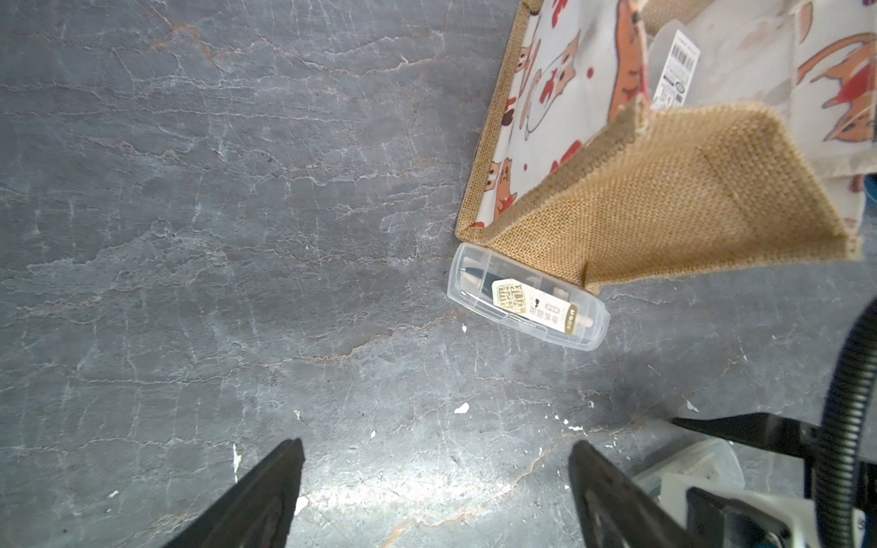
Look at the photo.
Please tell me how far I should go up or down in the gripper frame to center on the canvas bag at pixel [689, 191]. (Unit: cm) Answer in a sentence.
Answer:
For the arm to point straight at the canvas bag at pixel [689, 191], its up/down shift in the gripper frame is 5.4 cm up.
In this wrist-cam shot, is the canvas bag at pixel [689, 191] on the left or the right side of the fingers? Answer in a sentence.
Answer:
To grasp the canvas bag at pixel [689, 191], the jaws have to slide right.
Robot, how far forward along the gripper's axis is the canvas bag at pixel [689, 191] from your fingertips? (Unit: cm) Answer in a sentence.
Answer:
For the fingertips to be even with the canvas bag at pixel [689, 191], the arm must advance 9.6 cm.
